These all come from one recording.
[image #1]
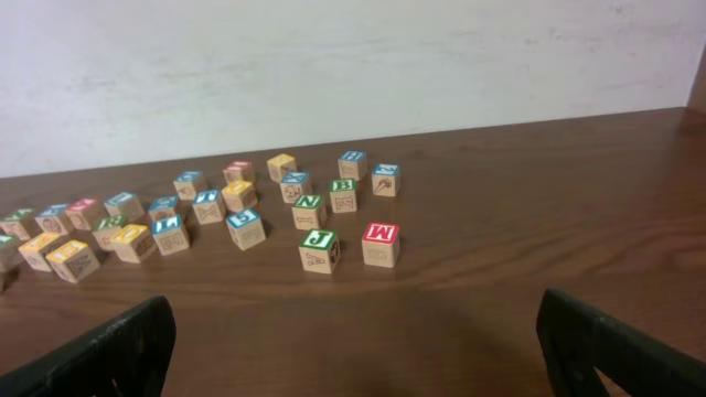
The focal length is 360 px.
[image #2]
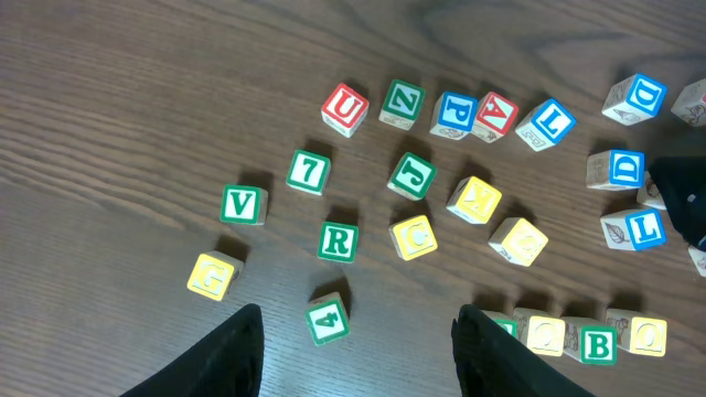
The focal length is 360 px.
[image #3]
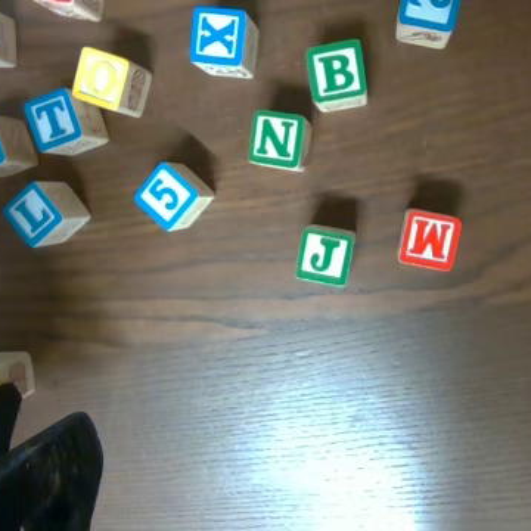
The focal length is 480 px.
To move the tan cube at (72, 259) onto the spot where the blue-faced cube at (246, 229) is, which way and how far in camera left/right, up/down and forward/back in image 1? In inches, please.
right by 7.0 inches, up by 1.2 inches and forward by 0.5 inches
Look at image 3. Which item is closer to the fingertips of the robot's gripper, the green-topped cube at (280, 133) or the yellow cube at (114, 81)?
the green-topped cube
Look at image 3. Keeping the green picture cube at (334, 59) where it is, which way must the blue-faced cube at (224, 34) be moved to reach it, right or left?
right
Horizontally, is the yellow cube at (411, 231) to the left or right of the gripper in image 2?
right
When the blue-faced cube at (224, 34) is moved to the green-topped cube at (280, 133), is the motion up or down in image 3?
down
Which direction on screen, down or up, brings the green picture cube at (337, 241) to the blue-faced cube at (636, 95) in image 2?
up
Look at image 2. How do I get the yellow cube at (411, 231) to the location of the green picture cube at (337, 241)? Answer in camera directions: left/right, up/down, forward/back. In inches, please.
left by 2.4 inches, down by 0.3 inches and back by 0.1 inches
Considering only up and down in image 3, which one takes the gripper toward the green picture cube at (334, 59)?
up
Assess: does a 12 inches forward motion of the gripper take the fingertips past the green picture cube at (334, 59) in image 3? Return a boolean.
true
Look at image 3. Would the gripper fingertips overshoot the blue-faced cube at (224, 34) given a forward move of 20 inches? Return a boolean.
true
